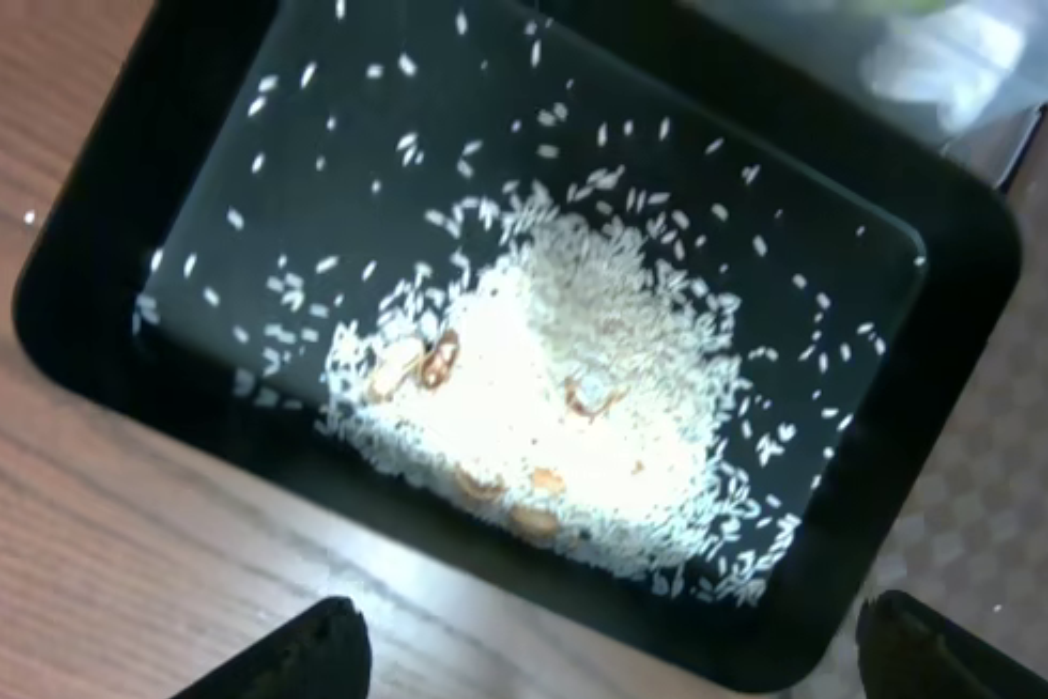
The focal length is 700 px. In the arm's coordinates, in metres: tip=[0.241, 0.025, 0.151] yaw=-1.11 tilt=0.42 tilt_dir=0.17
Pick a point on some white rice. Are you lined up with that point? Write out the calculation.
White rice: pixel (542, 407)
Where the gripper would land: (550, 455)
Gap right in the picture: about -0.003 m
Gap up in the picture: about 0.017 m
Picture right, in the arm's axes = (cos(yaw), sin(yaw)) = (cos(-1.11), sin(-1.11)) = (0.445, -0.896)
Picture up, in the arm's axes = (-sin(yaw), cos(yaw)) = (0.896, 0.445)
Move = gap right * picture right + gap up * picture up = -0.003 * (0.445, -0.896) + 0.017 * (0.896, 0.445) = (0.014, 0.010) m
New position = tip + move = (0.241, 0.025) + (0.014, 0.010) = (0.255, 0.035) m
Length of the move = sqrt(0.014^2 + 0.010^2) = 0.017 m
Lined up (within 0.02 m)? 0.017 < 0.02, so yes
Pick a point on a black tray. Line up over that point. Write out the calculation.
Black tray: pixel (135, 321)
Where the gripper would land: (550, 455)
Gap right in the picture: about -0.140 m
Gap up in the picture: about 0.046 m
Picture right, in the arm's axes = (cos(yaw), sin(yaw)) = (cos(-1.11), sin(-1.11)) = (0.445, -0.896)
Picture up, in the arm's axes = (-sin(yaw), cos(yaw)) = (0.896, 0.445)
Move = gap right * picture right + gap up * picture up = -0.140 * (0.445, -0.896) + 0.046 * (0.896, 0.445) = (-0.021, 0.146) m
New position = tip + move = (0.241, 0.025) + (-0.021, 0.146) = (0.220, 0.171) m
Length of the move = sqrt((-0.021)^2 + 0.146^2) = 0.148 m
Lined up already (within 0.02 m)? 0.148 >= 0.02, so no
